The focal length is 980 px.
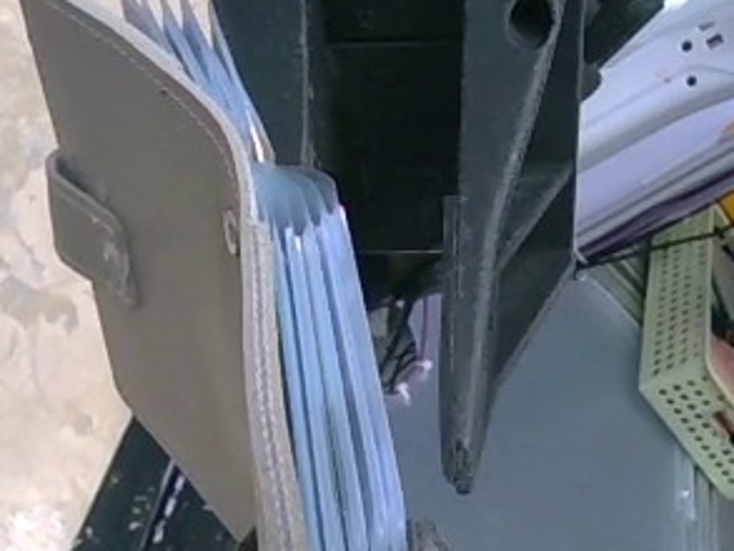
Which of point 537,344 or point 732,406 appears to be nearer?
point 537,344

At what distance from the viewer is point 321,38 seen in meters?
0.189

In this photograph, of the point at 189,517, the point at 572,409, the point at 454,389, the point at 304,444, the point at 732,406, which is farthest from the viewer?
the point at 732,406

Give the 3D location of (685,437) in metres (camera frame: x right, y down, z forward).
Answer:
(0.333, 0.169, 0.995)

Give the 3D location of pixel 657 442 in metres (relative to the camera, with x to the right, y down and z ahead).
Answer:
(0.301, 0.172, 0.986)

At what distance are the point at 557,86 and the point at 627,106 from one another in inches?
14.35

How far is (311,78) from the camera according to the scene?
18.2cm

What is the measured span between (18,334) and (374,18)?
15.34 inches

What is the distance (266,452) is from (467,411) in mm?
54

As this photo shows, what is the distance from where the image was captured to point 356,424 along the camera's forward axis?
0.122 meters

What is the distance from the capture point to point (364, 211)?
0.206m

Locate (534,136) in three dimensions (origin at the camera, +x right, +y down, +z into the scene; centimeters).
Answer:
(3.4, -2.8, 20.0)

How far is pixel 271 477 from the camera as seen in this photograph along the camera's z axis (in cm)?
11.2

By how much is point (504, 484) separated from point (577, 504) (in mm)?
103

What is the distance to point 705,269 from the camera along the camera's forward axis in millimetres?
1058

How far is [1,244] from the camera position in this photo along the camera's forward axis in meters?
0.543

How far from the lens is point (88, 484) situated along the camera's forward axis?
514mm

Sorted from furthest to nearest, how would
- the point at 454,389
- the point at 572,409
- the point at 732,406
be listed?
the point at 732,406, the point at 572,409, the point at 454,389

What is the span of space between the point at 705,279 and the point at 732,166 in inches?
7.88

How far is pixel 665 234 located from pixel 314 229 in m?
1.096

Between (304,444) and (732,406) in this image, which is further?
(732,406)

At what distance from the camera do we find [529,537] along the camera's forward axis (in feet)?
2.493

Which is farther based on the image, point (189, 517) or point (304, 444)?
point (189, 517)
